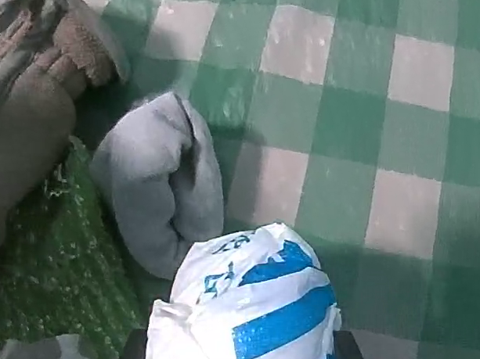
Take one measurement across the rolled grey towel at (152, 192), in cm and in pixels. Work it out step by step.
Actual span ≈ 4.2 cm
Endpoints: (111, 212), (218, 162)
Span in pixels = √((218 − 111)² + (212 − 162)²) = 118 px
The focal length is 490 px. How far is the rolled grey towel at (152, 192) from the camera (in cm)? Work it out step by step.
Depth = focal length × actual span ÷ span in pixels = 490 × 4.2 ÷ 118 = 17.4 cm
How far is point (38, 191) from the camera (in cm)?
18.5
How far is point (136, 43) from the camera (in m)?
0.220
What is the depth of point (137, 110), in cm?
16.3
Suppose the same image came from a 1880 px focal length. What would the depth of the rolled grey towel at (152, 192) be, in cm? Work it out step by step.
Depth = focal length × actual span ÷ span in pixels = 1880 × 4.2 ÷ 118 = 66.9 cm
